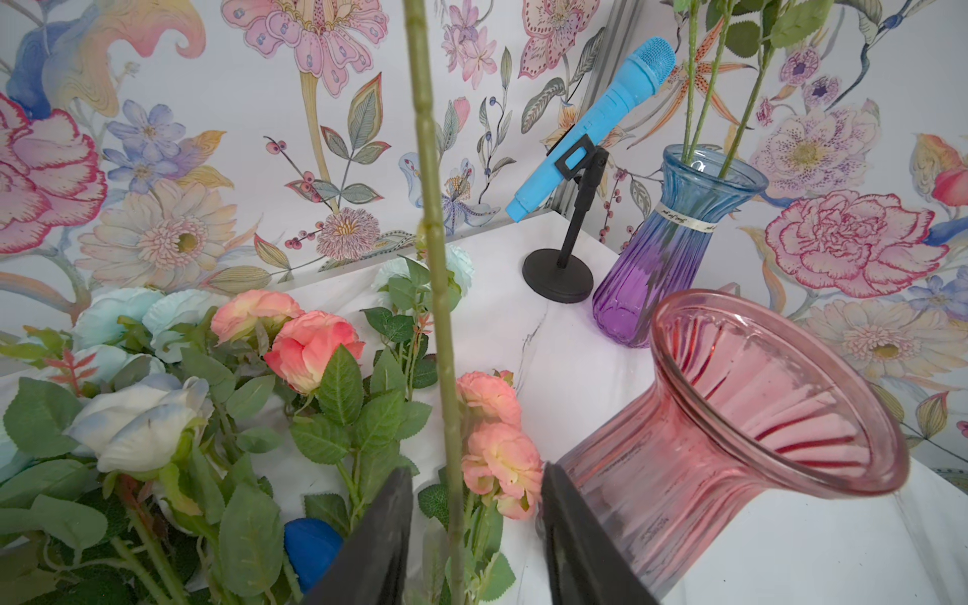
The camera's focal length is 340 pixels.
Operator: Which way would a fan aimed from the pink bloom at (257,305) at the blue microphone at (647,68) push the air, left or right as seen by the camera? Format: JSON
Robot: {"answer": "right"}
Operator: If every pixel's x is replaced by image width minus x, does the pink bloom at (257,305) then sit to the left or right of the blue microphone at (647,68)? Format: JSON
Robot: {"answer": "right"}
